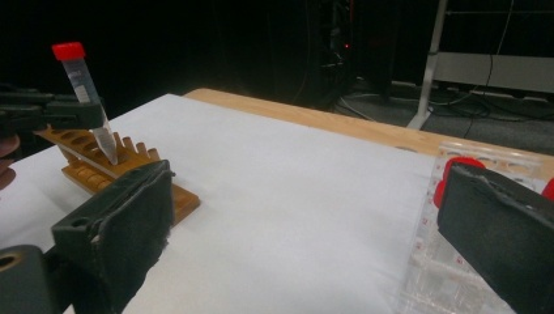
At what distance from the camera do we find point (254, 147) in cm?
45.1

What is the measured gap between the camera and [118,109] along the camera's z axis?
49.68 inches

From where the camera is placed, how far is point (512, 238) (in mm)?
66

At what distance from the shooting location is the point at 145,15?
1273 millimetres

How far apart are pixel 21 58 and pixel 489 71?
1945mm

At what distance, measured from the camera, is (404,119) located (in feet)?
5.618

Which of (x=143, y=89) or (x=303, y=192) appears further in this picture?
(x=143, y=89)

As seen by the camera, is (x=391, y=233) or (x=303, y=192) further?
(x=303, y=192)

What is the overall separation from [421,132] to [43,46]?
1.235 meters

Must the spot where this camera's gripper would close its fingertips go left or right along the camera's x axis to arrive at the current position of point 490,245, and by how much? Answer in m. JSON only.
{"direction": "right", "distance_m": 0.046}

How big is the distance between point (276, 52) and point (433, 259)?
152.5 cm

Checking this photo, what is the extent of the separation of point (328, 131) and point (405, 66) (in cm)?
185.3

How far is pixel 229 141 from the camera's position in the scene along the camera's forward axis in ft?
1.549

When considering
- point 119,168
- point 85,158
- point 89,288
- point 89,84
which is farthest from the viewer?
point 85,158

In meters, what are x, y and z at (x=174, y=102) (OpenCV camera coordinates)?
(-0.232, -0.122, 0.643)

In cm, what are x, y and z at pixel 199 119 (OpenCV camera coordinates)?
(-15.0, -7.2, 55.3)

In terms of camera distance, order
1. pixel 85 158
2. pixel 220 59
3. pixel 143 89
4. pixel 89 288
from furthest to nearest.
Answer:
pixel 220 59, pixel 143 89, pixel 85 158, pixel 89 288

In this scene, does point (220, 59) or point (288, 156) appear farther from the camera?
point (220, 59)

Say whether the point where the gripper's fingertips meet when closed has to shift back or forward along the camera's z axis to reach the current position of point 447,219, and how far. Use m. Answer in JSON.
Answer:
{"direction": "back", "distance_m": 0.025}

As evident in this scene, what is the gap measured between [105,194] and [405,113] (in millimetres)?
1923

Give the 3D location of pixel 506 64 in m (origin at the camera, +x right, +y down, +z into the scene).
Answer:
(1.078, -0.430, 1.321)

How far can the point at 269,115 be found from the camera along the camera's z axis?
57.9cm

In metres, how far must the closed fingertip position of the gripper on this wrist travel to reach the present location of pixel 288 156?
0.307

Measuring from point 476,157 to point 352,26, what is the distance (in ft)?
6.486

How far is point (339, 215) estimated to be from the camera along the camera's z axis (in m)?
0.314

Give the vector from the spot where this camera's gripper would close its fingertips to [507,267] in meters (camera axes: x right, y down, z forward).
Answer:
(0.047, 0.020, -0.045)

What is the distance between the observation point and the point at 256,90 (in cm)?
175.2
